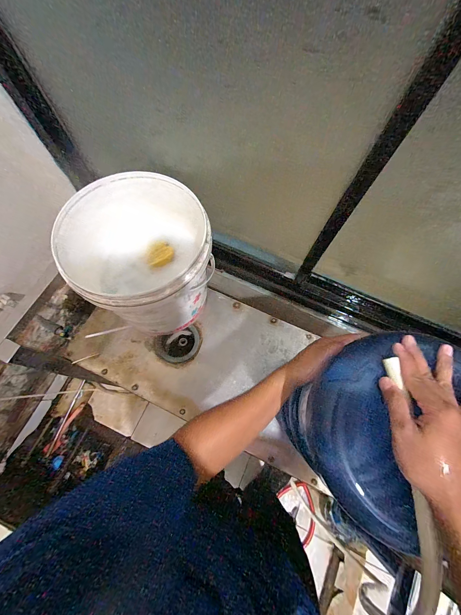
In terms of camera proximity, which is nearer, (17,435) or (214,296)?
(214,296)

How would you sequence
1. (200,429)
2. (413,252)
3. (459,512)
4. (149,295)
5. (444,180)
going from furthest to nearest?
(413,252) > (444,180) > (149,295) > (200,429) > (459,512)

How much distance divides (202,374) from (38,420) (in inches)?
41.23

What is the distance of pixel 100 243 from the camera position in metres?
0.642

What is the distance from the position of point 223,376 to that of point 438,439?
0.518 meters

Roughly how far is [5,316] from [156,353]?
0.597 metres

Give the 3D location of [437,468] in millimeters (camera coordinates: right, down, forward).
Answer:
(205, 160, 256)

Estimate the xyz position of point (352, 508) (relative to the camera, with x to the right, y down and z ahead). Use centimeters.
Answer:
(18.2, 30.1, 38.6)

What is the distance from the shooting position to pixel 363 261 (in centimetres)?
99.4

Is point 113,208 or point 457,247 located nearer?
point 113,208

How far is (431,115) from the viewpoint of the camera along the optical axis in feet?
2.389

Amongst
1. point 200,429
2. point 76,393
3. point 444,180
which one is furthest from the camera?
point 76,393

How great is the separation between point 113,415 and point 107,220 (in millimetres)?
1058

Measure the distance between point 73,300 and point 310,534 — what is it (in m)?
1.467

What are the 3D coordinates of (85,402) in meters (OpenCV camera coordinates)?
(-0.753, 0.492, 1.339)

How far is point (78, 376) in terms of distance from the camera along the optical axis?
1.342 meters

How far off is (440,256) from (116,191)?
3.123 feet

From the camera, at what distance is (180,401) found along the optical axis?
2.249 ft

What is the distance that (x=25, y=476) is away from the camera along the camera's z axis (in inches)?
49.11

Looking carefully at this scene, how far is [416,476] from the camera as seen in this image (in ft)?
0.853

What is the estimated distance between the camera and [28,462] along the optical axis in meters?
1.254

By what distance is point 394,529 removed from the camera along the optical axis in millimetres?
339

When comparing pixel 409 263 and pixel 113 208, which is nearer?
pixel 113 208
